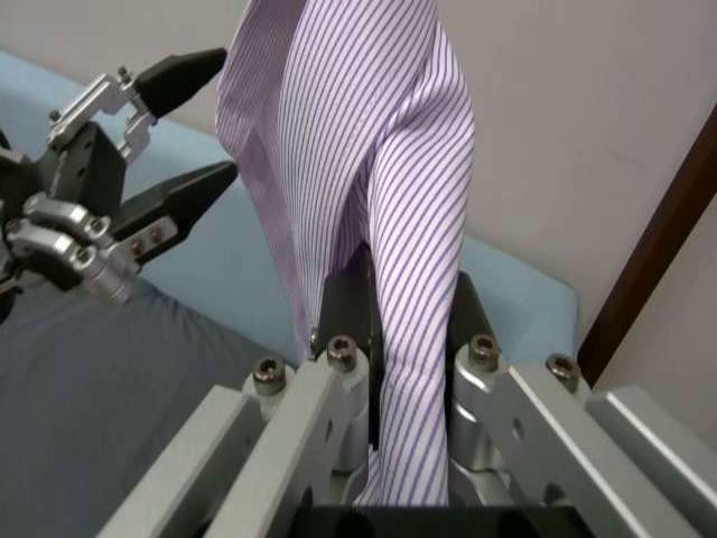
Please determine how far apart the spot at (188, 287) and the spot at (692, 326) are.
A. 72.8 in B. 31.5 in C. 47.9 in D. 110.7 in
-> C
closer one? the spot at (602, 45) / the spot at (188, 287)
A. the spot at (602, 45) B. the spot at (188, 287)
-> A
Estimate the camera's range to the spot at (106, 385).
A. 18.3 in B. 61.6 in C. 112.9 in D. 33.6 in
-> D
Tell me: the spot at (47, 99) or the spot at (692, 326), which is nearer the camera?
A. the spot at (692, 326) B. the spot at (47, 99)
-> A
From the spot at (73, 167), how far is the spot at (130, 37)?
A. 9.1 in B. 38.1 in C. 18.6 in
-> B
